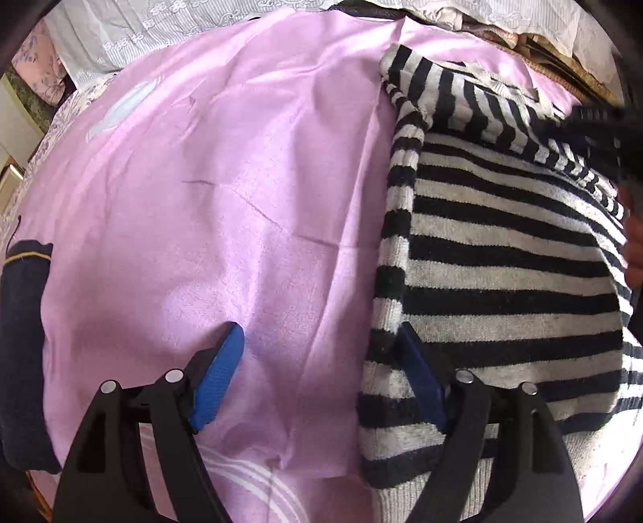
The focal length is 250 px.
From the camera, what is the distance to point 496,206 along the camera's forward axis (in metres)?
0.132

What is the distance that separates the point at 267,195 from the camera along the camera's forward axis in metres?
0.140

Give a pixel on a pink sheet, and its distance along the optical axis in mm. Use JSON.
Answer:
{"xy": [221, 181], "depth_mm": 134}

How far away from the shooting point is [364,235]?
0.425 ft

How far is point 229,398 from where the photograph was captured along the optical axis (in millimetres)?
97

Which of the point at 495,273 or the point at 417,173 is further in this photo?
the point at 417,173

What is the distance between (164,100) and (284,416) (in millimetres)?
346

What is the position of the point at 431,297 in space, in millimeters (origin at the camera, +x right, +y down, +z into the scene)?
(56, 16, 113)

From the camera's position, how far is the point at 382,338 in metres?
0.099

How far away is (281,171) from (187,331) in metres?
0.110

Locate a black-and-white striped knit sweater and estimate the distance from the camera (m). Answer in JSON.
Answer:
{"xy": [502, 250], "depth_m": 0.119}

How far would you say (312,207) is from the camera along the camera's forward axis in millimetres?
141

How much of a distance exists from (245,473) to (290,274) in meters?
0.106

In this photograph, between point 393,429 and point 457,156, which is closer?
point 393,429

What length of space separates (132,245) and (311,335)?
0.123m

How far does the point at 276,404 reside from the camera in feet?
0.327

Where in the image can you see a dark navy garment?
(24, 342)

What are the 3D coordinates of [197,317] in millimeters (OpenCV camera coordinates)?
(-58, 24, 106)

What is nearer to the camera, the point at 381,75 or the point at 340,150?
the point at 340,150

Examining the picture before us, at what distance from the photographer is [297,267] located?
0.127m
